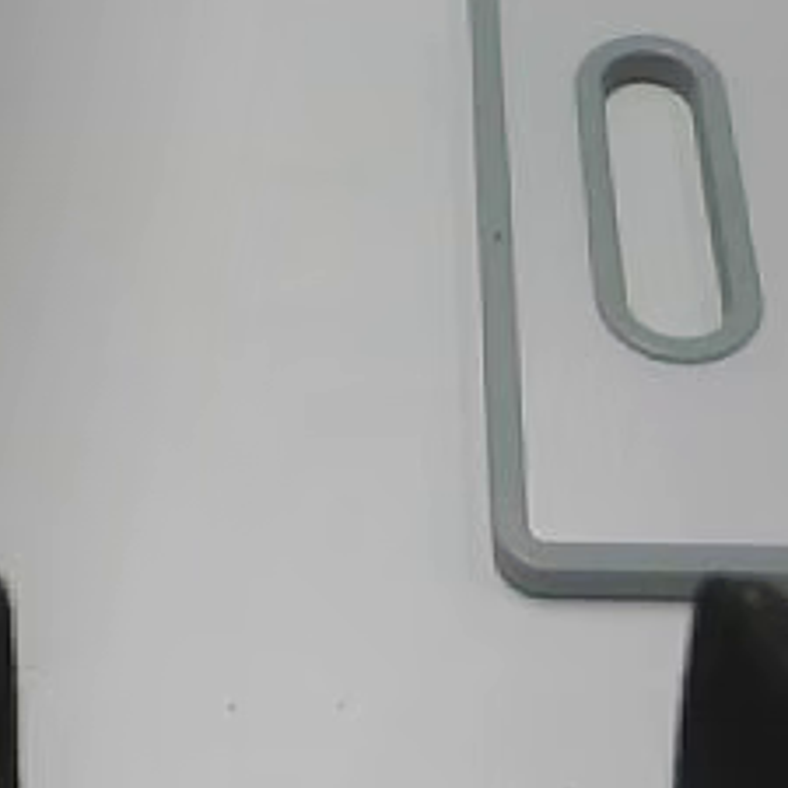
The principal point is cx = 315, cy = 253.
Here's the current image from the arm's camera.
### What are the camera-frame x, y, z coordinates of the grey handle, in centimeters? The axes are x right, y down, z forward.
(9.7, -5.0, 47.5)

